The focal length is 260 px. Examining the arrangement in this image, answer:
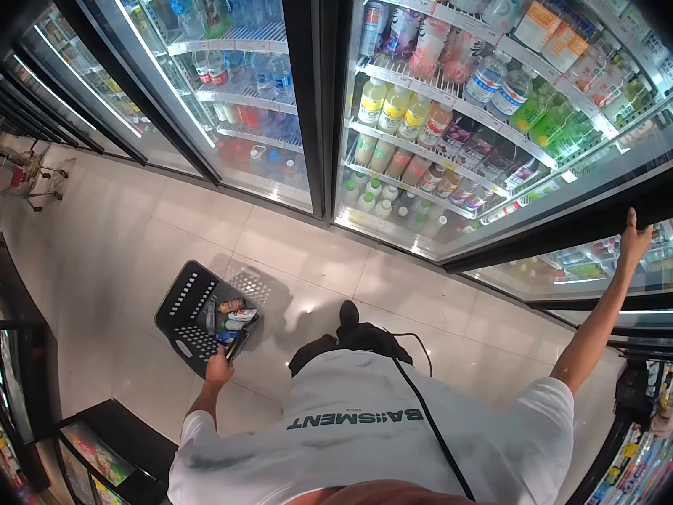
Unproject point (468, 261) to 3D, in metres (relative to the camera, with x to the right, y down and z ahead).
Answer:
(0.602, 0.037, 1.070)

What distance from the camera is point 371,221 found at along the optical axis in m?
1.35

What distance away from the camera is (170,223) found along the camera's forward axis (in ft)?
5.54

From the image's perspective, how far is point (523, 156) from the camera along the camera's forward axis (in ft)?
1.95

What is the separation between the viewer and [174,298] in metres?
1.10

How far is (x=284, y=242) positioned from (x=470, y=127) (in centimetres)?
127.6

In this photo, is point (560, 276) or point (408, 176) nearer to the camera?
point (408, 176)

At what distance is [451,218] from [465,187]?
27.2cm

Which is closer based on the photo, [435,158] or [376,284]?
[435,158]

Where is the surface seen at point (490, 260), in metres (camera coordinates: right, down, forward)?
(0.614, 0.025, 0.897)

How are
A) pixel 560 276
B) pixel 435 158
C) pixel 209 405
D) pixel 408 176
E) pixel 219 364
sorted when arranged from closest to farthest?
1. pixel 209 405
2. pixel 219 364
3. pixel 435 158
4. pixel 408 176
5. pixel 560 276

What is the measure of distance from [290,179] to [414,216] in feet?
2.08

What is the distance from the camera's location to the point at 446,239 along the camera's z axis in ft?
3.92

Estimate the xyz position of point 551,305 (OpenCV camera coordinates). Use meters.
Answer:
(1.411, 0.330, 1.233)

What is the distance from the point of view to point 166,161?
1378mm

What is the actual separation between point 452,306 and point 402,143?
1232mm

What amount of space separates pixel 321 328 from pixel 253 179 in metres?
0.92

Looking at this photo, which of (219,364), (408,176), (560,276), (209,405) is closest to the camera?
(209,405)

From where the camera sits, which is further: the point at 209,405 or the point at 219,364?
the point at 219,364

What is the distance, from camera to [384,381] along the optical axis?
37.7cm

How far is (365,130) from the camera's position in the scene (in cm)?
76.6

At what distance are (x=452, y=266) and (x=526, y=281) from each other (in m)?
0.54

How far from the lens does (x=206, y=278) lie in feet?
4.29
